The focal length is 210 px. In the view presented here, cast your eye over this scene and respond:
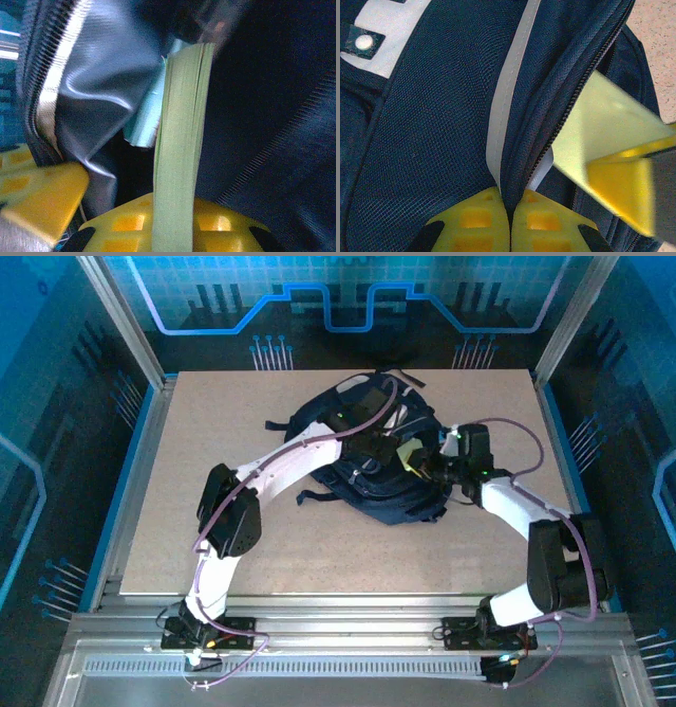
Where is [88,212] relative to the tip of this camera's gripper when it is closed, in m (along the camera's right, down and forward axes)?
(-0.053, 0.020, 0.039)

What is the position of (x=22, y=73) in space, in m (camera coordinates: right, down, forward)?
(-0.057, -0.021, 0.079)

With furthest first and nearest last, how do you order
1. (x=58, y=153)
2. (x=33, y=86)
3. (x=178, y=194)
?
(x=58, y=153) > (x=33, y=86) > (x=178, y=194)

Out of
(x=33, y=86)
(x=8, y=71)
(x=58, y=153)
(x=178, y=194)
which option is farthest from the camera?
(x=8, y=71)

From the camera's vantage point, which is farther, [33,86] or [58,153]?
[58,153]

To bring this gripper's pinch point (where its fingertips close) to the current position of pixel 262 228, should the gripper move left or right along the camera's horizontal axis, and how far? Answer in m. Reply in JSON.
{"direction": "right", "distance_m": 0.027}

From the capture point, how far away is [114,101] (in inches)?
3.84

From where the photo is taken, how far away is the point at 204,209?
7.4 centimetres

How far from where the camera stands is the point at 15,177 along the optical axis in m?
0.097

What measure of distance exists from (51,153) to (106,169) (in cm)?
3.0

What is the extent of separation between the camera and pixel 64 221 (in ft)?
0.326

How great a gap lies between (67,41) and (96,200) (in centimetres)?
9.5

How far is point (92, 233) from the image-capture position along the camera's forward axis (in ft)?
0.196

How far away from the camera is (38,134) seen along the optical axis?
92 millimetres

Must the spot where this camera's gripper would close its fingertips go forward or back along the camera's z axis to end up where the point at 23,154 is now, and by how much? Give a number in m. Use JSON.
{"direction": "forward", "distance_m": 0.020}

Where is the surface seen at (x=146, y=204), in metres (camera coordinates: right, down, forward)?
(-0.008, 0.029, 0.079)

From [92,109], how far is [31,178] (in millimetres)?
44

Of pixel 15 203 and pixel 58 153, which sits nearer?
pixel 15 203

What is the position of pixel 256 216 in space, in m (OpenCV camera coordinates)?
(0.072, 0.073, 0.167)

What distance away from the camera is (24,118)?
0.284ft

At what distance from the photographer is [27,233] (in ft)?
0.287

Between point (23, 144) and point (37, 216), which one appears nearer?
point (37, 216)

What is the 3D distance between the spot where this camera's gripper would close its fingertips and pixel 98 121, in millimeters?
52

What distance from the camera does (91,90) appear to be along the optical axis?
0.089 metres

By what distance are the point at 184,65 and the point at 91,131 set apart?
61 millimetres

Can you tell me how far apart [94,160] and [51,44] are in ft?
0.201
